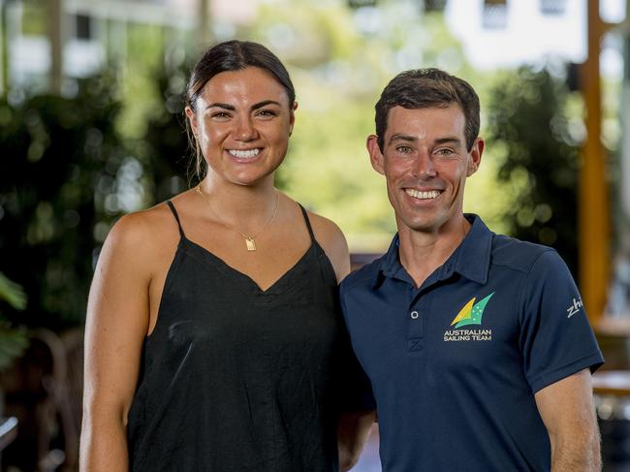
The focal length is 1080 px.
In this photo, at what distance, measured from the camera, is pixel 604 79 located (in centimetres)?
782

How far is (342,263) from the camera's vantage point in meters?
2.48

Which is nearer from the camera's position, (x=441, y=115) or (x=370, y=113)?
(x=441, y=115)

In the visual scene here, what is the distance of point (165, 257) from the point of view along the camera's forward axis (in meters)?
2.22

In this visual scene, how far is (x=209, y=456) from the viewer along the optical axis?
7.20 ft

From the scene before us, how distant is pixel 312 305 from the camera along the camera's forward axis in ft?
7.50

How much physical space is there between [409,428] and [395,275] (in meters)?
0.30

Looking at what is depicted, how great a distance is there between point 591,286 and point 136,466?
5.72 metres

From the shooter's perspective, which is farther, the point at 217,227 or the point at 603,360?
the point at 217,227

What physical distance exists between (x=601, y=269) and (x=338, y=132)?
776 centimetres

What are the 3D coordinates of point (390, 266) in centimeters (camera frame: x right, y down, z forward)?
(15, 6, 217)

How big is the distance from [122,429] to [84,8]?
7451 millimetres

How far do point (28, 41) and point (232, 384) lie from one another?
6258 millimetres

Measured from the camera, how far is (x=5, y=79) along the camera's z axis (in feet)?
24.7

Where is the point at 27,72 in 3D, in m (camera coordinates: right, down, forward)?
(-2.08, -1.18, 7.84)

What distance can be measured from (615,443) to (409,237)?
4.11m

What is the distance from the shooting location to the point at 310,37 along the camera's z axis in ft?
49.1

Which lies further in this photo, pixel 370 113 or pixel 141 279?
pixel 370 113

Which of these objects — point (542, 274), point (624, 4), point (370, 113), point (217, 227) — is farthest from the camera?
point (370, 113)

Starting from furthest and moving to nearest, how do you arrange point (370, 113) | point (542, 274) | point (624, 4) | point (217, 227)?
1. point (370, 113)
2. point (624, 4)
3. point (217, 227)
4. point (542, 274)

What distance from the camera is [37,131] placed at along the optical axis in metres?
6.03

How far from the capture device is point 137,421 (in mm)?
2211

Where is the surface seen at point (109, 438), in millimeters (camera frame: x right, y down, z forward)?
(-414, 407, 2178)
